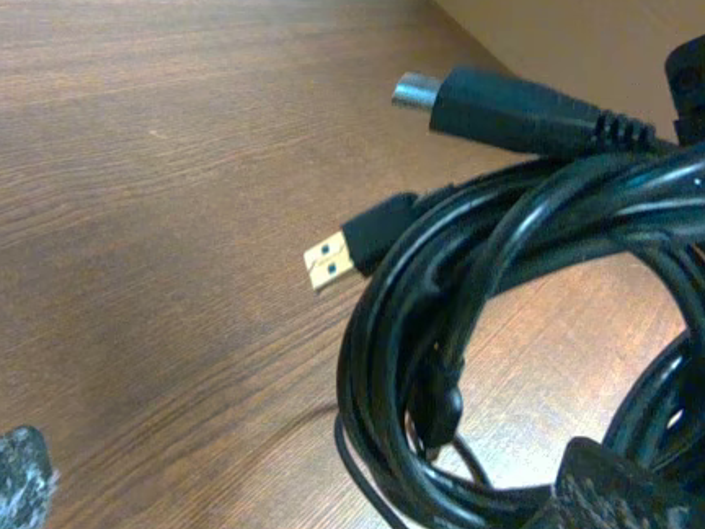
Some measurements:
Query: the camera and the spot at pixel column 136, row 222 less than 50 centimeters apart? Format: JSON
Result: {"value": true}
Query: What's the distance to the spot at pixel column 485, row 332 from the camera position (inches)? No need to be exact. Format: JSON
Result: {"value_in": 18}
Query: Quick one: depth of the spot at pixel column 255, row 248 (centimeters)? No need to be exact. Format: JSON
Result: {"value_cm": 39}
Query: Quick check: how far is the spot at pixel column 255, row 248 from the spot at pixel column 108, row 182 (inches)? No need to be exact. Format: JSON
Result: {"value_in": 4}
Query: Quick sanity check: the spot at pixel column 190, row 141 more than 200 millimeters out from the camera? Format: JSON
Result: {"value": true}
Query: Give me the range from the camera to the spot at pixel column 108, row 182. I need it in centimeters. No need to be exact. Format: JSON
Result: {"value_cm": 36}
